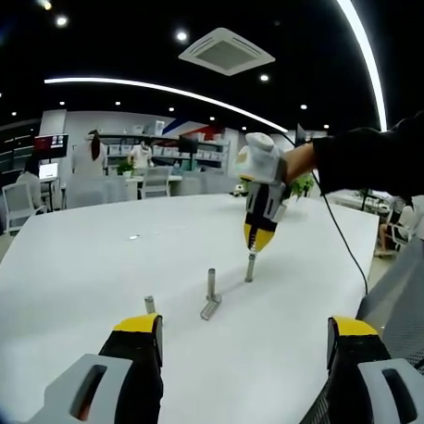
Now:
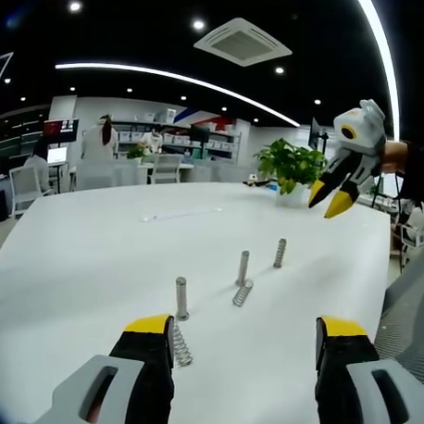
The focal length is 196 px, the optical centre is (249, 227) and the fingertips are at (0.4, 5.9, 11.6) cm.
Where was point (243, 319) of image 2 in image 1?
[213, 332]
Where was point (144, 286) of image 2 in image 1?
[126, 301]
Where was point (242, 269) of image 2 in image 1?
[210, 285]
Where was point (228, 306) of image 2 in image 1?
[198, 320]
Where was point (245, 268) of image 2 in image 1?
[213, 284]
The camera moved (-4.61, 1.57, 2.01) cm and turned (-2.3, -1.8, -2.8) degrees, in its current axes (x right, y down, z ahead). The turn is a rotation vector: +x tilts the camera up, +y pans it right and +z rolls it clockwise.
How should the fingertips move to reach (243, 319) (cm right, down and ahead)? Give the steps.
Match in image 1: (213, 332)
Lens distortion: too large to triangulate
Depth ~ 23.2 cm
Right of the camera ~ -0.8 cm
Down from the camera ~ 11.8 cm
Offset = (right, down, depth) - fingertips = (-0.8, 11.8, 23.2) - (0.4, 5.9, 11.6) = (-1.2, 5.9, 11.6) cm
If I closed now, would that point be between the fingertips? no
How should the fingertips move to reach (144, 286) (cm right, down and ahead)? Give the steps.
Match in image 1: (126, 301)
Lens distortion: too large to triangulate
Depth ~ 25.3 cm
Right of the camera ~ -15.6 cm
Down from the camera ~ 8.7 cm
Offset = (right, down, depth) - fingertips = (-15.6, 8.7, 25.3) - (0.4, 5.9, 11.6) = (-16.0, 2.8, 13.7) cm
If I closed now, would that point be between the fingertips? no
